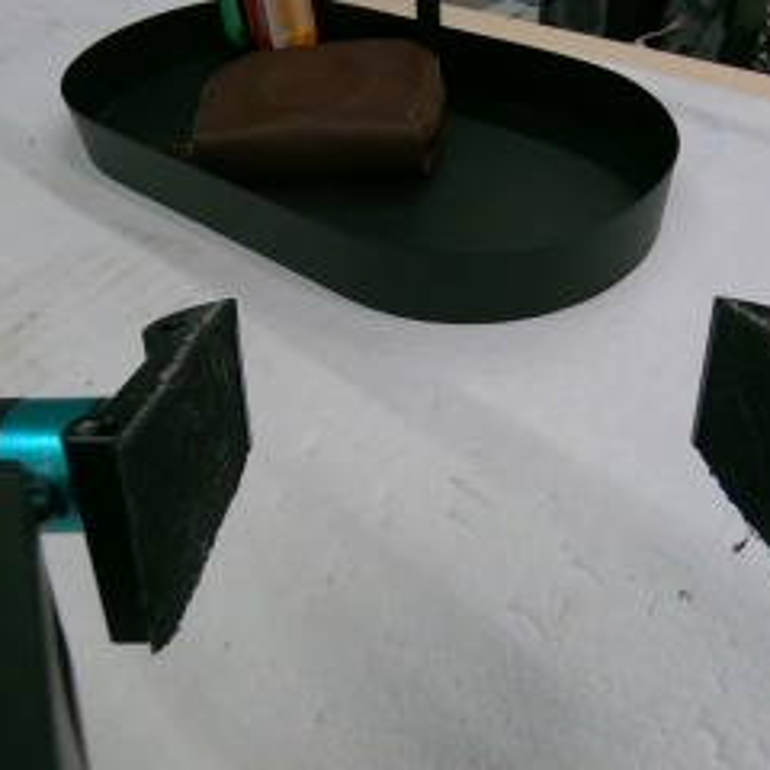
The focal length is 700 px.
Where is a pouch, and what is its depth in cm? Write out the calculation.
Pixel: (319, 110)
Endpoints: (195, 113), (442, 105)
Apparent span = sqrt((442 - 195)^2 + (113 - 105)^2) = 247 px
Actual span: about 10.6 cm
Depth = focal length * actual span / apparent span = 700 * 10.6 / 247 = 30.0 cm
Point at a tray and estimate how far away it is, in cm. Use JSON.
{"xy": [476, 271], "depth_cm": 21.8}
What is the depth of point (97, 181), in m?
0.316
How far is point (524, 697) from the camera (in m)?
0.151
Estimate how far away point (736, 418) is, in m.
0.100
